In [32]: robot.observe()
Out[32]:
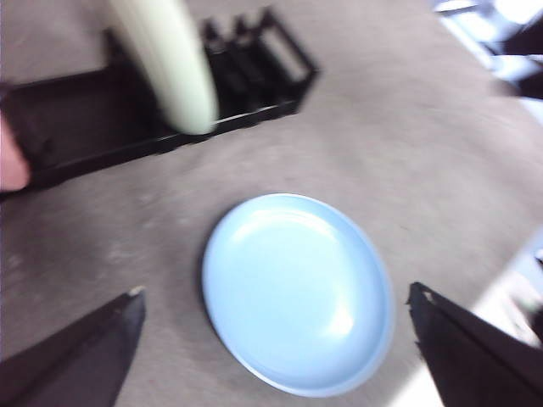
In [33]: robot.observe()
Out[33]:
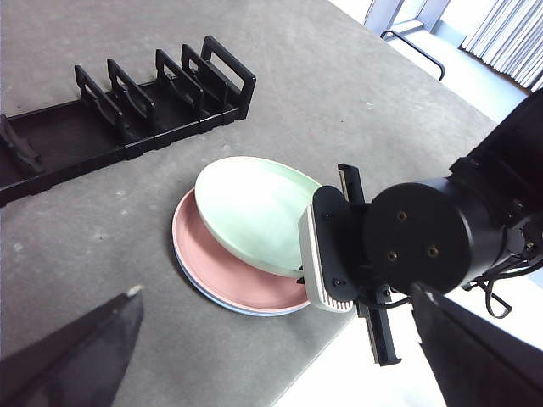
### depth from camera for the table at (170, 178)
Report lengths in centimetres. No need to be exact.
52 centimetres.

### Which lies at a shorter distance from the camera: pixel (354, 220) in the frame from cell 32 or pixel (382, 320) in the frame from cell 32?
Pixel (382, 320) in the frame from cell 32.

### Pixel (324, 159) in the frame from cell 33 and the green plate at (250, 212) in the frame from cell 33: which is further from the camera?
Pixel (324, 159) in the frame from cell 33.

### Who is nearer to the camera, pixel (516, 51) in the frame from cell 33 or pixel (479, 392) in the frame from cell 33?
Pixel (479, 392) in the frame from cell 33.

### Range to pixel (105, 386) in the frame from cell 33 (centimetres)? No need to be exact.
10 centimetres.

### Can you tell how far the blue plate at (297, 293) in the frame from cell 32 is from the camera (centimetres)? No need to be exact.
40 centimetres.

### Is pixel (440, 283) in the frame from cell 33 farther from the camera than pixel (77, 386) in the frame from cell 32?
Yes.

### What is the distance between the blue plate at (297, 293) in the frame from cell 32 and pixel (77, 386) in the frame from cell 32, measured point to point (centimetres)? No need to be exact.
32 centimetres.

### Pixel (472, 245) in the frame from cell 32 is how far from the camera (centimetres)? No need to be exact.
54 centimetres.

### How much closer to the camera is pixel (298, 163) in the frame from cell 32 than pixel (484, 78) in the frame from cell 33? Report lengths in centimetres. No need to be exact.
273 centimetres.

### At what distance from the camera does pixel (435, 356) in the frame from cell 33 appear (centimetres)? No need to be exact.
11 centimetres.

